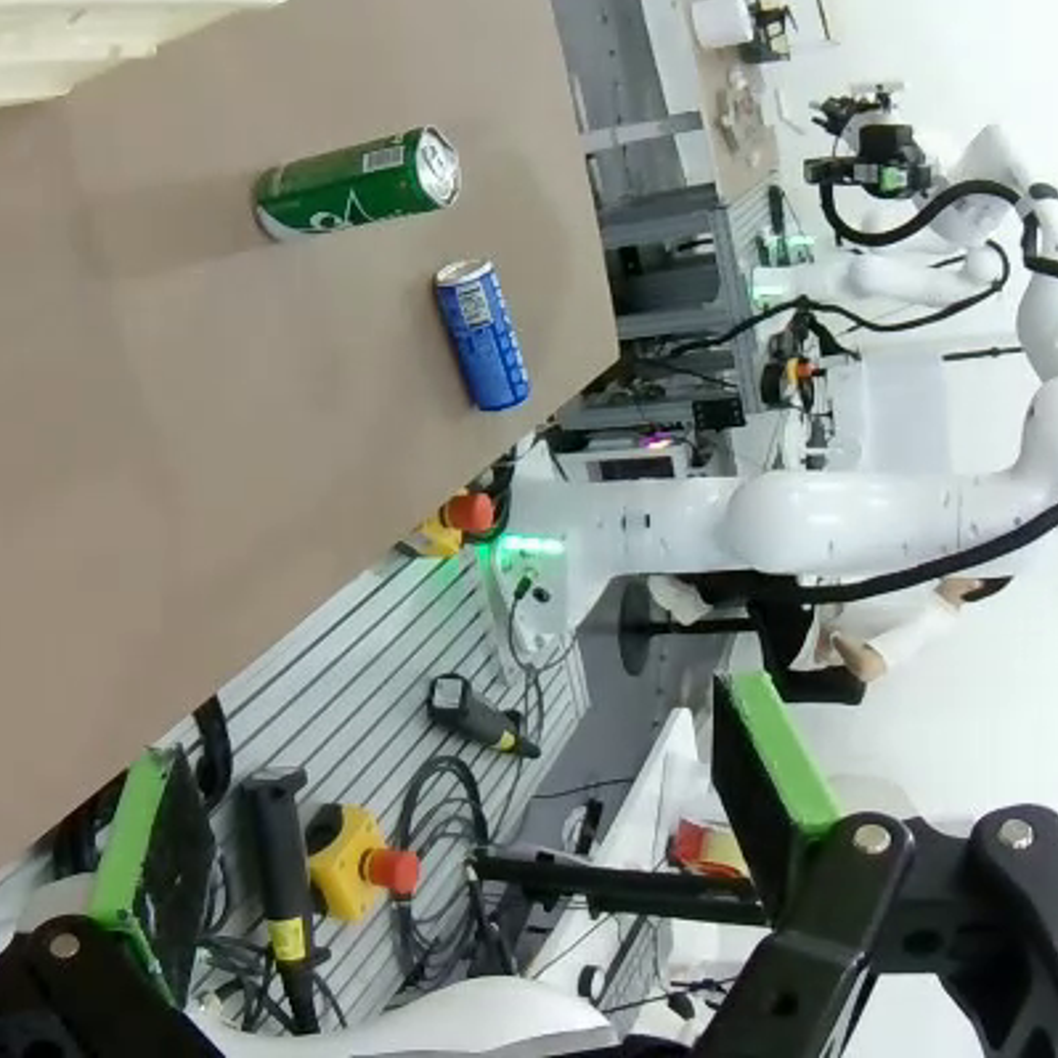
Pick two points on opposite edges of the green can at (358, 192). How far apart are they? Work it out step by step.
Real size ≈ 4.7 cm
Edges: (348, 149), (366, 221)
Size in pixels = √((366 - 348)² + (221 - 149)²) = 74 px
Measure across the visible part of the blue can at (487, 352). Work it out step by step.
Real size ≈ 13.7 cm
Edges: (458, 261), (505, 408)
Size in pixels = √((505 - 458)² + (408 - 261)²) = 154 px
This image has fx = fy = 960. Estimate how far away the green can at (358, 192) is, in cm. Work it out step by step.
Distance from the camera = focal length · real size / size in pixels = 960 · 4.7 / 74 = 61.0 cm
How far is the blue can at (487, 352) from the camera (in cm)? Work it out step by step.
Distance from the camera = focal length · real size / size in pixels = 960 · 13.7 / 154 = 85.4 cm
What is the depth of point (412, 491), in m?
0.782
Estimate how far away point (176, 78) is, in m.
0.570
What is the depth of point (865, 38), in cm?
392.5
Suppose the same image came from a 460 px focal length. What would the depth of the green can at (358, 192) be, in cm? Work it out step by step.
Distance from the camera = focal length · real size / size in pixels = 460 · 4.7 / 74 = 29.2 cm
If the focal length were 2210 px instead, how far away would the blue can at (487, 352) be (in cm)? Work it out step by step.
Distance from the camera = focal length · real size / size in pixels = 2210 · 13.7 / 154 = 196.6 cm
